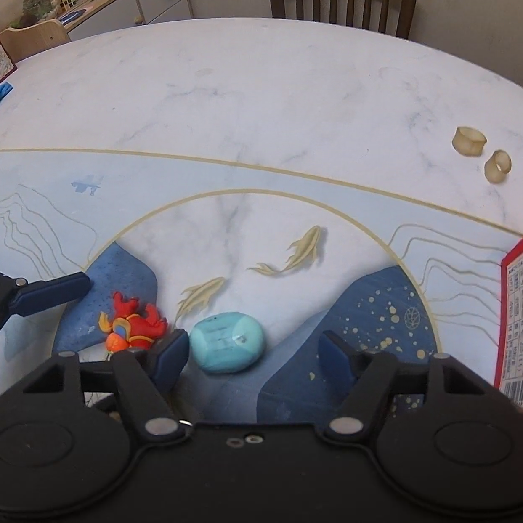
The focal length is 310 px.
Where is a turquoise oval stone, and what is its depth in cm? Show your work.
Position in the image: (225, 343)
Endpoints: (221, 314), (233, 372)
Span in pixels = sqrt((233 - 221)^2 + (372 - 314)^2) = 59 px
Actual span: about 3.1 cm
Depth = focal length * actual span / span in pixels = 310 * 3.1 / 59 = 16.3 cm
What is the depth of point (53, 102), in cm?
32.9
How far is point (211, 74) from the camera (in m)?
0.294
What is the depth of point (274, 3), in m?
0.730
